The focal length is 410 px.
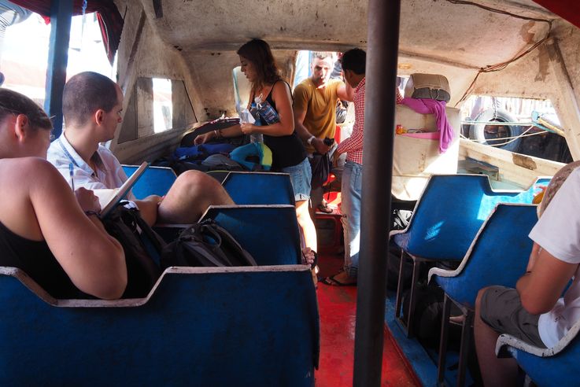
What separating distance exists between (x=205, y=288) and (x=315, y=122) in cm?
269

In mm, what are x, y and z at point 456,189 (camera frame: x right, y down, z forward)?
(916, -24, 2262)

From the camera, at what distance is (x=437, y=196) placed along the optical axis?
2.29 m

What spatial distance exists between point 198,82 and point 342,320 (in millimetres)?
3189

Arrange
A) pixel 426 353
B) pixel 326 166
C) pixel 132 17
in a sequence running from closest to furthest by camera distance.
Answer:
pixel 426 353
pixel 132 17
pixel 326 166

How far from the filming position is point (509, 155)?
15.3ft

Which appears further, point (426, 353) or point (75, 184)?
point (426, 353)

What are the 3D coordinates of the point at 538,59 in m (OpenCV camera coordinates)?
(2.05, -1.11, 3.38)

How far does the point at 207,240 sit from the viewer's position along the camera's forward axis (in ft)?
4.61

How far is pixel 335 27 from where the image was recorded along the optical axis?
352 cm

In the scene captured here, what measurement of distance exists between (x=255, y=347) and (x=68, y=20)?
6.60ft

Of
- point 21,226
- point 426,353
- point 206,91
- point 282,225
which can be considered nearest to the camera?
point 21,226

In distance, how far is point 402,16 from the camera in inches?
133

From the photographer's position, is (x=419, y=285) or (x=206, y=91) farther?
(x=206, y=91)

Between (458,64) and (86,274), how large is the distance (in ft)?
13.2

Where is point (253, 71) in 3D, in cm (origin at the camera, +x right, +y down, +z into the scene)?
(-25, -81, 273)

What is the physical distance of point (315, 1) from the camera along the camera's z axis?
3.26 metres

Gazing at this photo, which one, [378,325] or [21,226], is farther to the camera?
[21,226]

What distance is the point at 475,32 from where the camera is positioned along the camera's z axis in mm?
3510

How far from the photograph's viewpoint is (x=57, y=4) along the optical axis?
205cm

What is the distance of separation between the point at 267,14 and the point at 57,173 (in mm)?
2787

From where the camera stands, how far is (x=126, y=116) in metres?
2.93

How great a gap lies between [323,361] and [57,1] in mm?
2324
